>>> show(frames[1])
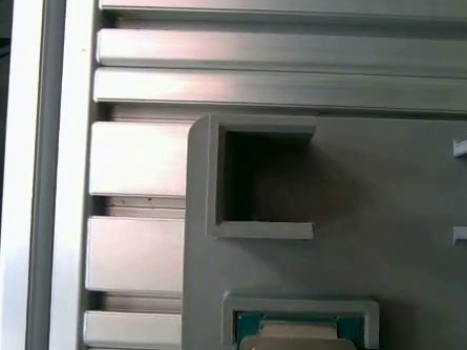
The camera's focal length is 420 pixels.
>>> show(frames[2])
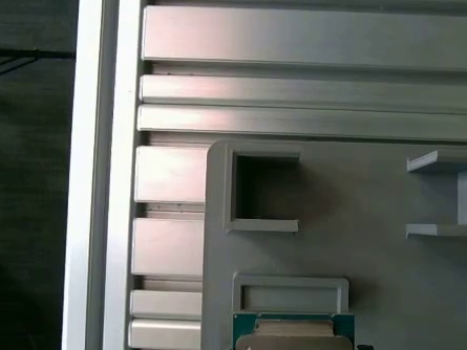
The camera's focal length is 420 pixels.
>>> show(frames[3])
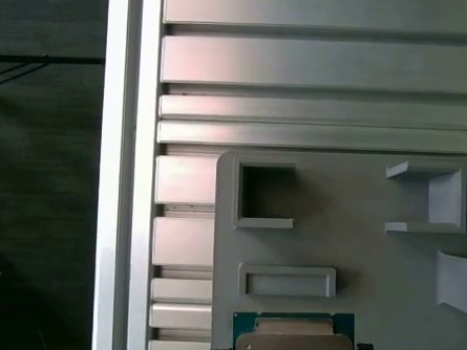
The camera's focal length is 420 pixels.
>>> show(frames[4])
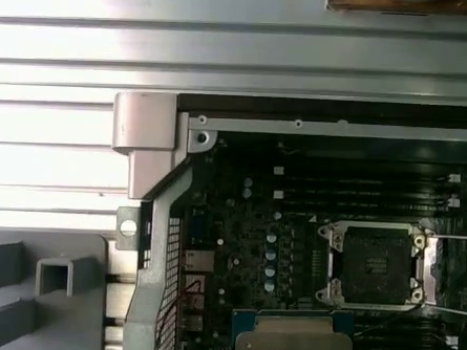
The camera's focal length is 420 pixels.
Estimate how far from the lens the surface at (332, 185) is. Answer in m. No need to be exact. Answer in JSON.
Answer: {"answer_m": 0.36}
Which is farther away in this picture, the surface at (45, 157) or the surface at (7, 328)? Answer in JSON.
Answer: {"answer": "surface at (45, 157)"}
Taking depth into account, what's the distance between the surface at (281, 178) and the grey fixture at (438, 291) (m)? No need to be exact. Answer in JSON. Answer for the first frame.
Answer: {"answer_m": 0.08}
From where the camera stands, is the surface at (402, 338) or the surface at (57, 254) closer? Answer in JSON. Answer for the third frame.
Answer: {"answer": "surface at (402, 338)"}
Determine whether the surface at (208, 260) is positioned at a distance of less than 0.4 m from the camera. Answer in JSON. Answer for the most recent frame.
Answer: {"answer": true}
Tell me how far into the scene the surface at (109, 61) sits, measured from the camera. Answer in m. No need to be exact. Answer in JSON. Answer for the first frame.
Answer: {"answer_m": 0.18}
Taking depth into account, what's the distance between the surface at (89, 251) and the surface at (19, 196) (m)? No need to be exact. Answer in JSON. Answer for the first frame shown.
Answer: {"answer_m": 0.04}
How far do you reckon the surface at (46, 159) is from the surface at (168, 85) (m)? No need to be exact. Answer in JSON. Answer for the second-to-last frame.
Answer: {"answer_m": 1.02}
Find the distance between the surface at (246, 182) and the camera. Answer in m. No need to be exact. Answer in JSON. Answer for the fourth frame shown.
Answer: {"answer_m": 0.36}
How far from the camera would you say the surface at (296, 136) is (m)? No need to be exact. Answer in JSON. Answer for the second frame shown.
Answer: {"answer_m": 0.23}
